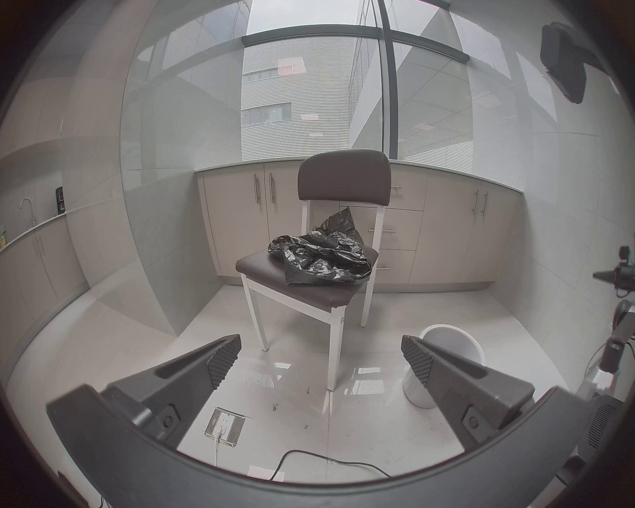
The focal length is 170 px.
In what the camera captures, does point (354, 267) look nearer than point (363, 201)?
Yes

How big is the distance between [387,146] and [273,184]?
0.870m

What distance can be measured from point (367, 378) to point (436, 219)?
2.790 ft

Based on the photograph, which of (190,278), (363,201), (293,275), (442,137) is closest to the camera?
(293,275)

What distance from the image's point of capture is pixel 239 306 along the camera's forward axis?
95.7cm

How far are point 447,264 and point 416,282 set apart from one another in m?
0.236

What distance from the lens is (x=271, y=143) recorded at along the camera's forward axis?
1.171 m

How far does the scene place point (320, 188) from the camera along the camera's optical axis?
0.673 metres

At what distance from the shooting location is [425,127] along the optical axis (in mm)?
990

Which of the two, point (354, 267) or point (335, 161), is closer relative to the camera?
point (354, 267)

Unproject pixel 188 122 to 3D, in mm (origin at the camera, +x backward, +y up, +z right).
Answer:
(-616, 692, -676)

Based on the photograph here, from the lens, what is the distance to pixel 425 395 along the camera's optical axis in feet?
1.315

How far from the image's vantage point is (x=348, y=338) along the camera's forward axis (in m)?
0.762

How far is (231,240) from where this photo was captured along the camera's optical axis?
0.940 meters

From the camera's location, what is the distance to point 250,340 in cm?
73.3

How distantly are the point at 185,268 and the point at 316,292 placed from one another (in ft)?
2.619

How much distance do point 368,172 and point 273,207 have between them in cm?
50.1

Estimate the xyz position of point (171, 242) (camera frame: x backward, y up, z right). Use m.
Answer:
(-0.664, 0.057, -0.699)

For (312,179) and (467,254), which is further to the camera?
(467,254)

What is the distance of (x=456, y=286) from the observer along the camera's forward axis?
3.377 feet

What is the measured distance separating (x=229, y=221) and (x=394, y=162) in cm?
92.2

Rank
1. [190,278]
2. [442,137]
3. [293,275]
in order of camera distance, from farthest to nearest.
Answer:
[442,137] → [190,278] → [293,275]

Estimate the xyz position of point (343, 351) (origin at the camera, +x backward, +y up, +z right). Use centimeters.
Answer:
(-70.0, -43.6, 11.8)
